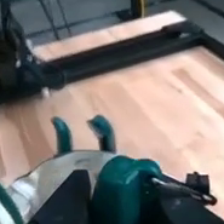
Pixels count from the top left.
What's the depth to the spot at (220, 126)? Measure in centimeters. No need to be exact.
Approx. 56 centimeters
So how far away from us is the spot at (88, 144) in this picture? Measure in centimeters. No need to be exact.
Approx. 55 centimeters
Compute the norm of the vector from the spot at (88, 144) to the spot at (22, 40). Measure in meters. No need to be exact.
Approx. 0.22 meters
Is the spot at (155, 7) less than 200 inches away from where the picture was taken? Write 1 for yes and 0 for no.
1
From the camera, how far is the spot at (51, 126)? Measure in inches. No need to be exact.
Approx. 23 inches
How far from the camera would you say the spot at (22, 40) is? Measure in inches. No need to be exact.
Approx. 25 inches
